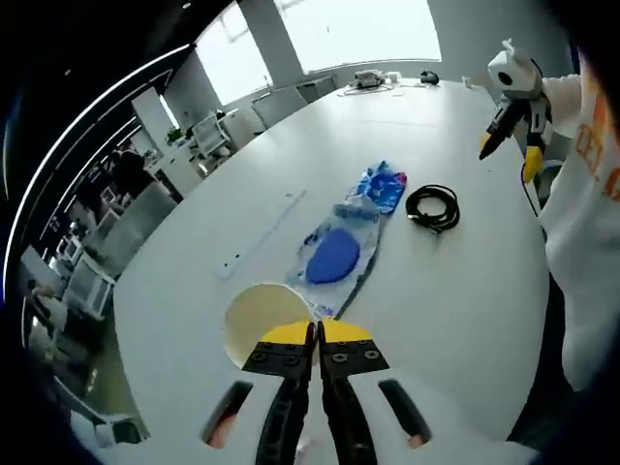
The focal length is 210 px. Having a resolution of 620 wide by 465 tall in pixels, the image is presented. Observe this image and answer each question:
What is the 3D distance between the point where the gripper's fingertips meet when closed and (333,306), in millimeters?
162

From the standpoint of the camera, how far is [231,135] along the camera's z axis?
2.80 meters

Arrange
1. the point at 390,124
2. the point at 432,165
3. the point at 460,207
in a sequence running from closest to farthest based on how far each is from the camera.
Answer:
1. the point at 460,207
2. the point at 432,165
3. the point at 390,124

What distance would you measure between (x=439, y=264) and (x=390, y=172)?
0.23 meters

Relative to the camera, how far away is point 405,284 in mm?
270

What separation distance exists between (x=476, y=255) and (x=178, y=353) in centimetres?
57.0

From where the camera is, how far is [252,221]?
0.48 m

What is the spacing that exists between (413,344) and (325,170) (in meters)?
0.46

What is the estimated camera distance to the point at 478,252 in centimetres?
25.3

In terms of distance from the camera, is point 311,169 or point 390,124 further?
point 390,124

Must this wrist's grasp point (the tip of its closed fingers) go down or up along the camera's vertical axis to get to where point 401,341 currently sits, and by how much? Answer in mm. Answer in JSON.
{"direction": "down", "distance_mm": 91}

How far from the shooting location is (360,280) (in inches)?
11.56

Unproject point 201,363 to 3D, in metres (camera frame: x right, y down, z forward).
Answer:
(-0.202, 0.235, 0.264)

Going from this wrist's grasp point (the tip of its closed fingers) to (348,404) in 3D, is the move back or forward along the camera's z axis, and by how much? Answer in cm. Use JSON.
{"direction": "back", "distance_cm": 8.0}

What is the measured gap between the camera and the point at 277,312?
0.14 m

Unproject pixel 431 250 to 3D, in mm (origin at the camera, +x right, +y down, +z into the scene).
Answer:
(185, 31, 290)

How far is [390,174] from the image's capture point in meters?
0.42

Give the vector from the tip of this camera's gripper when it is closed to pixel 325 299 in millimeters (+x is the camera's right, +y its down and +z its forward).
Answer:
(16, 50, 163)

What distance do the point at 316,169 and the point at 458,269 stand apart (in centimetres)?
43.9

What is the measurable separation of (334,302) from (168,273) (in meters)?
0.48

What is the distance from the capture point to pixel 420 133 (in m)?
0.54

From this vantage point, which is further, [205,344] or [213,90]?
[213,90]

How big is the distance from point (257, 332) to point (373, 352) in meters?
0.09

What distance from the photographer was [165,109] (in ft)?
11.88

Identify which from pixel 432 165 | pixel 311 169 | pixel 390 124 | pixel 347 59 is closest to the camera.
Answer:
pixel 432 165

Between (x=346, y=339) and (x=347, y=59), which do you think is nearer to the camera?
(x=346, y=339)

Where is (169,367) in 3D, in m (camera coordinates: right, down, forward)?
(-0.300, 0.280, 0.264)
